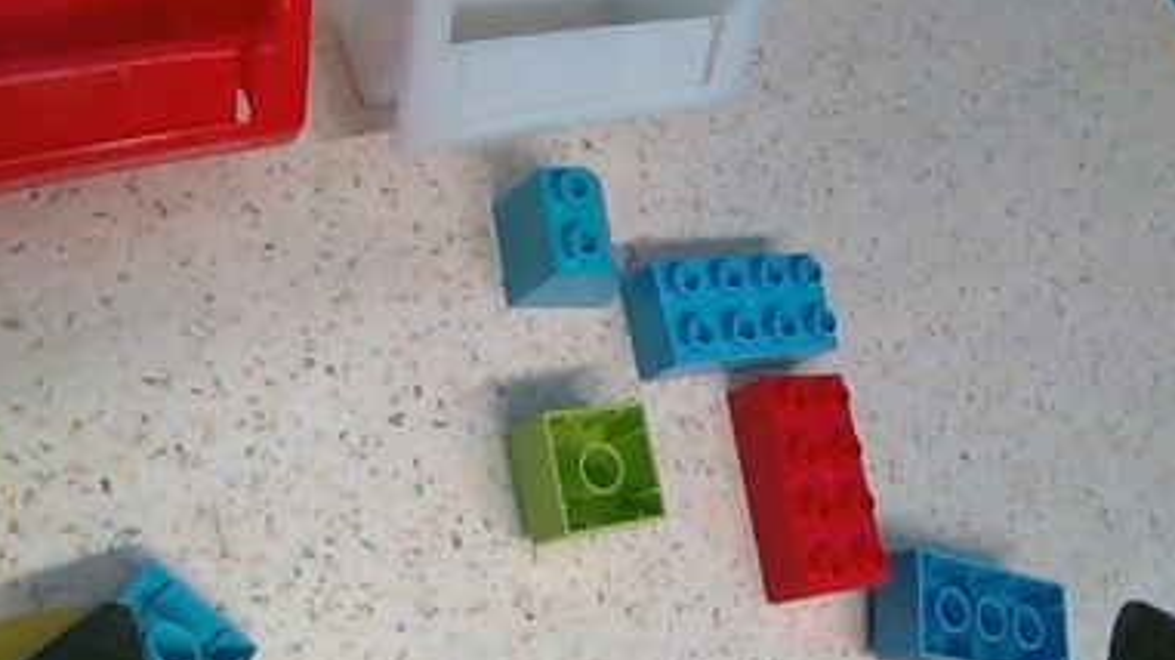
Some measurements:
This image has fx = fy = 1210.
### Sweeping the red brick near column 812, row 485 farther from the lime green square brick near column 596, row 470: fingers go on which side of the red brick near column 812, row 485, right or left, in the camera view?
left

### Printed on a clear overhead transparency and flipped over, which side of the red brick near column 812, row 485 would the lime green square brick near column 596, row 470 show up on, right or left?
right

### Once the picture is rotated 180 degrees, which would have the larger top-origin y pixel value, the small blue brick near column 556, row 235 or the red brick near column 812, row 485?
the small blue brick

